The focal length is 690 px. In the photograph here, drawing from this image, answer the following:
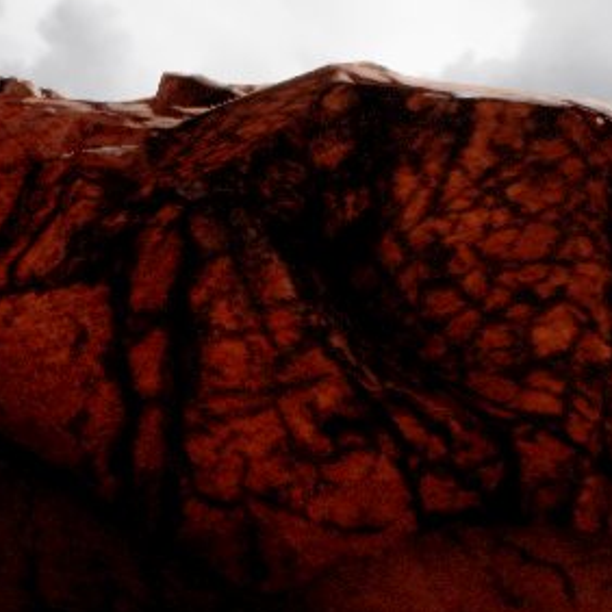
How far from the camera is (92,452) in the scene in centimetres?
940

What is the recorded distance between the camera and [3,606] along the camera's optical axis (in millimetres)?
5817

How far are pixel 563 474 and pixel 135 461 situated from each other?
17.4ft

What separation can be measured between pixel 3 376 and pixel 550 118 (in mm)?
8710

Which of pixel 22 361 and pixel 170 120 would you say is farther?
pixel 170 120

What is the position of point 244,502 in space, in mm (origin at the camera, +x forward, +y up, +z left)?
(8763, -2488, 831)

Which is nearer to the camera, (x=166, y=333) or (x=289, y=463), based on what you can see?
(x=289, y=463)

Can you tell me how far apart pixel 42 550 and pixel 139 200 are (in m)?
5.39

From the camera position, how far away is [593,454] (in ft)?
29.6

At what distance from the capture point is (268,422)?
8.86 m

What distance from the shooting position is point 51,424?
9634 mm

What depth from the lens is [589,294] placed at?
376 inches

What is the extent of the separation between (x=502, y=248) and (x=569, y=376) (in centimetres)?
190

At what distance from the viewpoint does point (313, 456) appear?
346 inches

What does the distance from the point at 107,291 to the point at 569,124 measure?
22.4ft

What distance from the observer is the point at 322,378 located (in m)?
8.87

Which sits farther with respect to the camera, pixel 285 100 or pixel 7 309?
pixel 285 100

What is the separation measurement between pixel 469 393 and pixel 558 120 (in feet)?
13.4

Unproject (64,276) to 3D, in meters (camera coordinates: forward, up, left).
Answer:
(10.09, 0.44, 3.71)

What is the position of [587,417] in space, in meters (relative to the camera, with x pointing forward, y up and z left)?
(9.07, -1.34, -3.23)

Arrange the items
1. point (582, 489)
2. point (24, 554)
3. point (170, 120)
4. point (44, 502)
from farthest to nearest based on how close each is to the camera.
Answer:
1. point (170, 120)
2. point (582, 489)
3. point (44, 502)
4. point (24, 554)

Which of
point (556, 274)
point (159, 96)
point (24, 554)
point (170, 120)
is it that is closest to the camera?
point (24, 554)

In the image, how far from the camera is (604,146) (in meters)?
10.4
